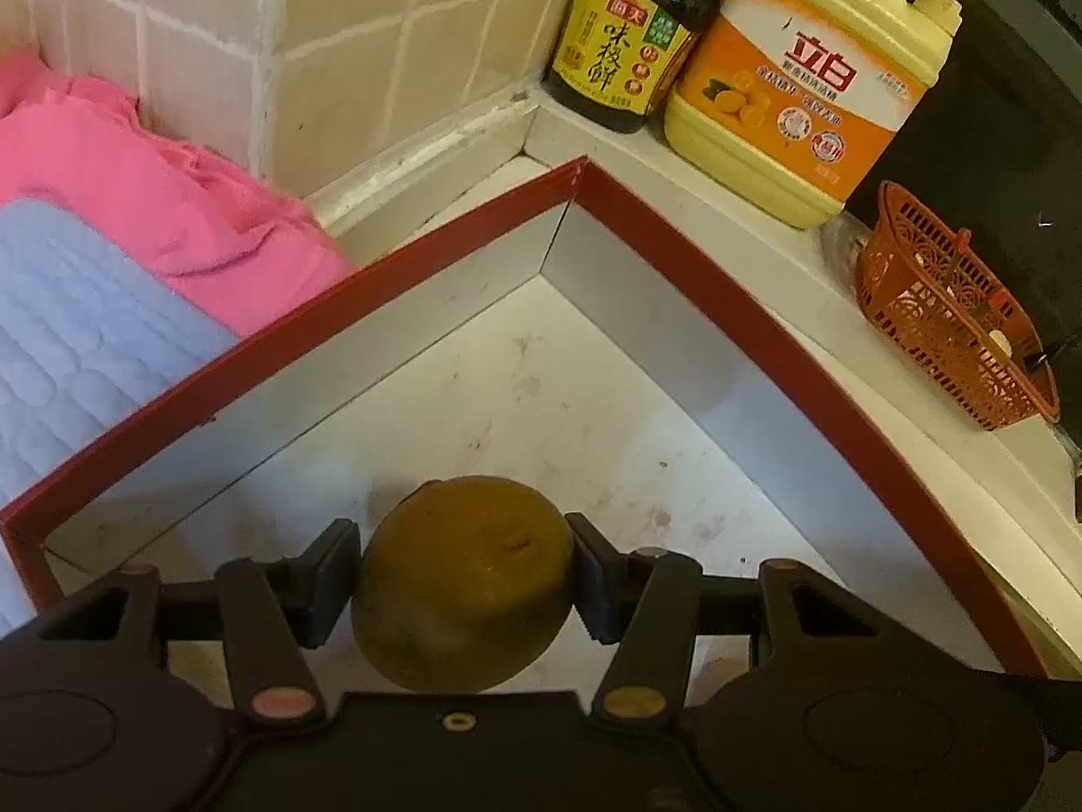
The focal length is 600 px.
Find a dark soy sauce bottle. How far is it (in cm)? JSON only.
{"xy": [633, 23], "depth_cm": 31.0}
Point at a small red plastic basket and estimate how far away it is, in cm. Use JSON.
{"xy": [955, 313], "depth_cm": 28.2}
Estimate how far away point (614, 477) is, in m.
0.218
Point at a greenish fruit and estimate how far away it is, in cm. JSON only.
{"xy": [464, 587], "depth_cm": 11.8}
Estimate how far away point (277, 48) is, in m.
0.169
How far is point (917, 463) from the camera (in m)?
0.343
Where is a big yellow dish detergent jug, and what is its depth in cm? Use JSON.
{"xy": [810, 80], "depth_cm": 28.9}
